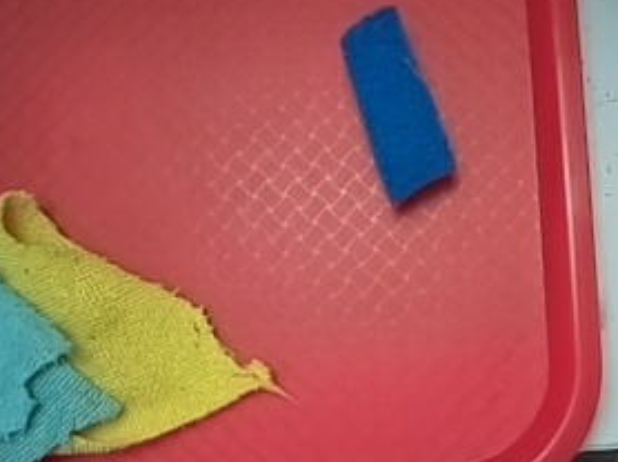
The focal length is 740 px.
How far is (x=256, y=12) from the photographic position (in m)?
0.32

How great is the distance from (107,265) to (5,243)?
4.0 cm

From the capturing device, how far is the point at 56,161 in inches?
12.70

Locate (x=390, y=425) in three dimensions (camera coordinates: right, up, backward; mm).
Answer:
(31, -77, -286)

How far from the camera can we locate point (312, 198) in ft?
1.00

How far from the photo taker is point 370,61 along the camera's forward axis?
0.30 meters

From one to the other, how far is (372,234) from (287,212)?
0.117ft

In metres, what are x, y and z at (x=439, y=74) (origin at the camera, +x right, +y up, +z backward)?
(0.053, 0.066, -0.307)

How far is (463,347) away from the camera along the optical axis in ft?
0.94

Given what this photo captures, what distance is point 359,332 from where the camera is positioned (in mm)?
293

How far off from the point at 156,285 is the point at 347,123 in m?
0.10

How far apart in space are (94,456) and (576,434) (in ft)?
0.63

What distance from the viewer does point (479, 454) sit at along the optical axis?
28.0 cm

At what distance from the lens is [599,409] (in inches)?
10.86

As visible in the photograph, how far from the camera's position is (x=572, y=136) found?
0.932ft

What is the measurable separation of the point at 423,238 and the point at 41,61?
0.591ft

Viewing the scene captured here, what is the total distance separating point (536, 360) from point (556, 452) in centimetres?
3.7

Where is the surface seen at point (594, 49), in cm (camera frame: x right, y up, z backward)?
(11.9, 7.7, -30.2)
